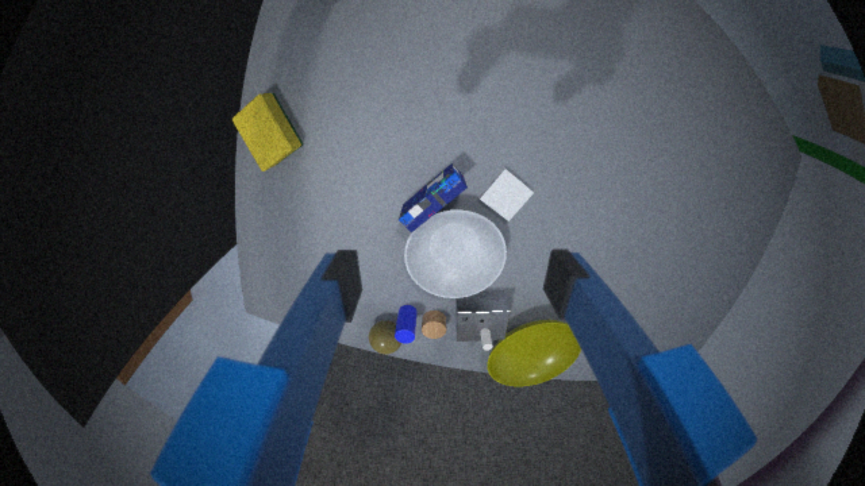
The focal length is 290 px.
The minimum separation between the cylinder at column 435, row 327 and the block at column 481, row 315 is 15mm.
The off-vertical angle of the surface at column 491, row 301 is 0 degrees.
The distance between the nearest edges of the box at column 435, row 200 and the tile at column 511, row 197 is 34mm.
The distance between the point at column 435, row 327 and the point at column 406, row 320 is 51mm.
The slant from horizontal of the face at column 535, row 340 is 0 degrees.
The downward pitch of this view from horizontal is 62 degrees.
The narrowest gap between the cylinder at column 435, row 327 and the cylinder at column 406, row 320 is 11mm.
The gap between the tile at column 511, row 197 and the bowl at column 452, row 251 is 20mm.
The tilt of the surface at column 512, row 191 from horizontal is 0 degrees.
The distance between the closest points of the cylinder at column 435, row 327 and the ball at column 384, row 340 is 33mm.
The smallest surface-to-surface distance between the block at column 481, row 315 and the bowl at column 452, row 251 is 16mm.
